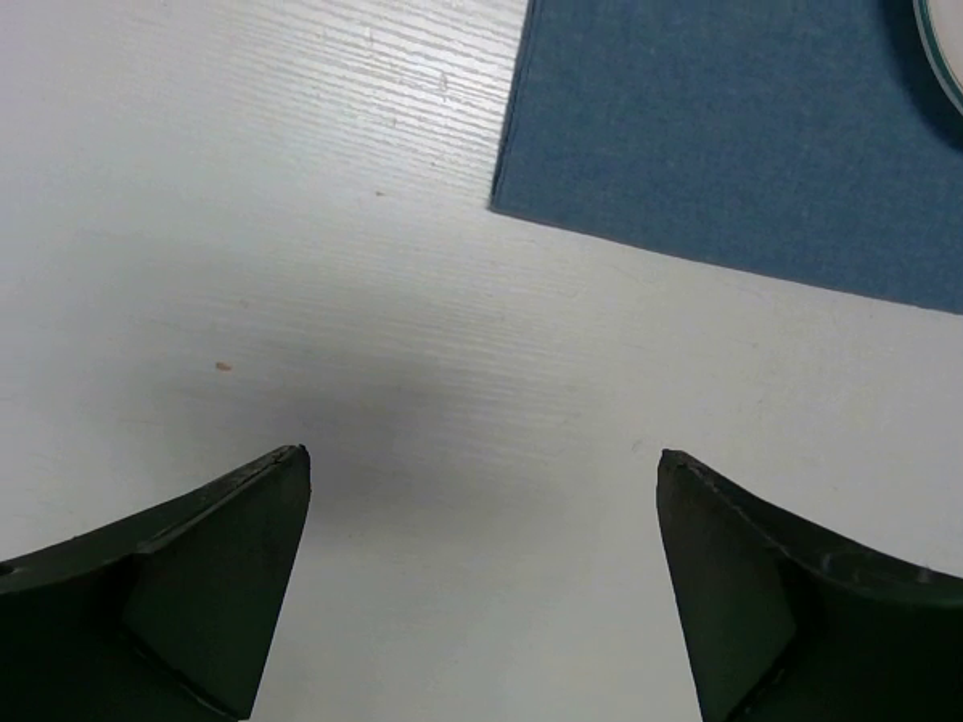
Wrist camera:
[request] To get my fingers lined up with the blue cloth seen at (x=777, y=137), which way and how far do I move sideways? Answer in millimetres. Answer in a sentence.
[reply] Measured left/right from the fingertips, the blue cloth seen at (x=777, y=137) sits 129 mm to the right.
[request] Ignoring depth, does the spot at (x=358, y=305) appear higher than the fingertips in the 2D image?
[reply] Yes.
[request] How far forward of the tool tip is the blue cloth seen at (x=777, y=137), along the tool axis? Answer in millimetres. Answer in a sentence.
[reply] The fingertips would draw even with the blue cloth seen at (x=777, y=137) after a forward move of 189 mm.
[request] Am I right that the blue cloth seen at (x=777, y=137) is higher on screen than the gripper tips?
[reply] Yes.
